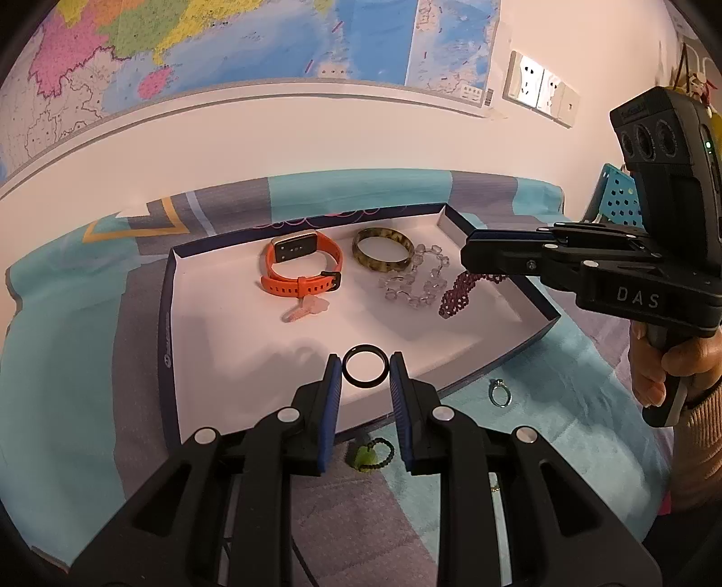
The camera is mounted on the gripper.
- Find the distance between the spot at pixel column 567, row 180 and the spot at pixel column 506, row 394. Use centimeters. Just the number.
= 63.2
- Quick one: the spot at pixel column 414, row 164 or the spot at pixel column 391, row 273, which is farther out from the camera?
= spot at pixel column 414, row 164
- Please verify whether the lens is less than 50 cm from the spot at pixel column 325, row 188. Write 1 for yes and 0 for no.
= 1
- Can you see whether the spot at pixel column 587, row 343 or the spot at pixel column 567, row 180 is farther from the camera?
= spot at pixel column 567, row 180
